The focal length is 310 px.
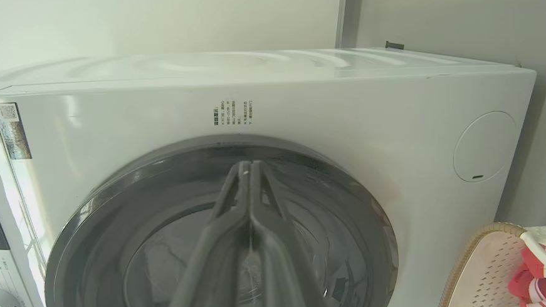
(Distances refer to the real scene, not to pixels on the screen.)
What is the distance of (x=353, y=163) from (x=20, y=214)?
455mm

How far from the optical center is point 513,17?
1.618 feet

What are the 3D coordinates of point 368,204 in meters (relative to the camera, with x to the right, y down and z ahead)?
(0.128, 0.069, 0.419)

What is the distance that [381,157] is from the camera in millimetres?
430

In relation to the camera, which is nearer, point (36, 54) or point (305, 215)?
point (305, 215)

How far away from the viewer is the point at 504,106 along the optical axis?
1.441 ft

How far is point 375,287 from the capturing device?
0.457 metres

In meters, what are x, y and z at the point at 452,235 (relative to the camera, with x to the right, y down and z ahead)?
(0.288, 0.132, 0.496)

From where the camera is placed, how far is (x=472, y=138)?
445 mm

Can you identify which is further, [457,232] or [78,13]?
[78,13]

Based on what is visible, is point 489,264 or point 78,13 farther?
point 78,13

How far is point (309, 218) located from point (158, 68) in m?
0.315

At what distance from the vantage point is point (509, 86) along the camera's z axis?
432 mm

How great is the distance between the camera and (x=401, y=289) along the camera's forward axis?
51.7 cm

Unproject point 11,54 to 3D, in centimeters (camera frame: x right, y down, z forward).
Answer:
(-73.5, -28.0, 83.7)

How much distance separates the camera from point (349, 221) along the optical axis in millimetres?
427

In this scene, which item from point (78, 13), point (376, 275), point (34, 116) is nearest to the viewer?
point (34, 116)

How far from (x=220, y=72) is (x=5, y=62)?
824 millimetres

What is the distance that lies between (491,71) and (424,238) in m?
0.262

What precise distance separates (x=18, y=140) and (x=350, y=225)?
42.6cm

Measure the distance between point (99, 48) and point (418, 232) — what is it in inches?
36.63

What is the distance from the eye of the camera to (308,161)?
15.24 inches

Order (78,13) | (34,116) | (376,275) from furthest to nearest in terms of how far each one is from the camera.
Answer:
(78,13)
(376,275)
(34,116)
